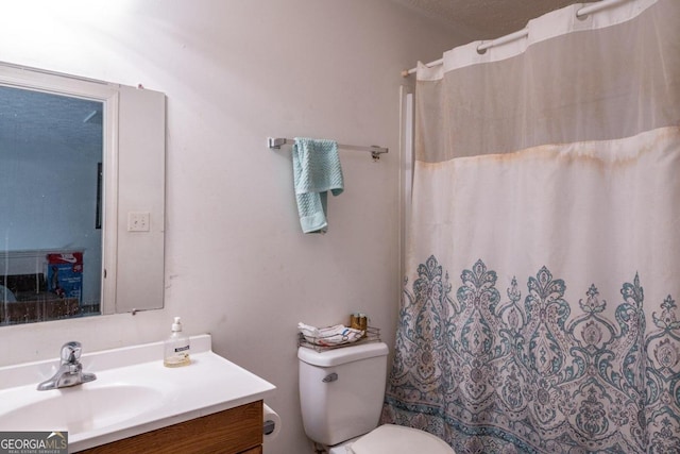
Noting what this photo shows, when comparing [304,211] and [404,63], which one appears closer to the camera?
[304,211]

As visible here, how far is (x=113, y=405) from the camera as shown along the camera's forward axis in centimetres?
120

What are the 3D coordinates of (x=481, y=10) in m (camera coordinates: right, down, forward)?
(0.71, -1.09, 2.17)

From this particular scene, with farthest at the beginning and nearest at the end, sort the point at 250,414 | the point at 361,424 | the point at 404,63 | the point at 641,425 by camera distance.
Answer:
1. the point at 404,63
2. the point at 361,424
3. the point at 641,425
4. the point at 250,414

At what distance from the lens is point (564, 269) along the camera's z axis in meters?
1.54

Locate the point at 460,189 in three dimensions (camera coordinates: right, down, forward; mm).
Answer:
(509, -157, 1820)

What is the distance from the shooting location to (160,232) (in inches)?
56.2

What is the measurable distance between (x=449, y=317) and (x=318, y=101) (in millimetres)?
1085

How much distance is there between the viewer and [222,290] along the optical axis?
157 centimetres

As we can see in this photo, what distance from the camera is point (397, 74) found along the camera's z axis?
83.2 inches

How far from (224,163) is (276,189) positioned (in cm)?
23

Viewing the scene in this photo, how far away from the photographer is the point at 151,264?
1.42 metres

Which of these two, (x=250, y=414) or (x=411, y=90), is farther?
(x=411, y=90)

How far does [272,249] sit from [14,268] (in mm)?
810

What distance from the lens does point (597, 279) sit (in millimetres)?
1469

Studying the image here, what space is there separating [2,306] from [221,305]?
0.63m

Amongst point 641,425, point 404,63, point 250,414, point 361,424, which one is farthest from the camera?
point 404,63

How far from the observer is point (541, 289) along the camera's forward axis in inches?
62.4

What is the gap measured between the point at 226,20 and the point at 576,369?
5.74 feet

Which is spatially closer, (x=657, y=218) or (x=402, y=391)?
(x=657, y=218)

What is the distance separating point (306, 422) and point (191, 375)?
0.64 meters

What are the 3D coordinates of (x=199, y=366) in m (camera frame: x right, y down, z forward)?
(-0.44, 0.44, 1.35)

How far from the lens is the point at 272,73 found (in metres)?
1.69
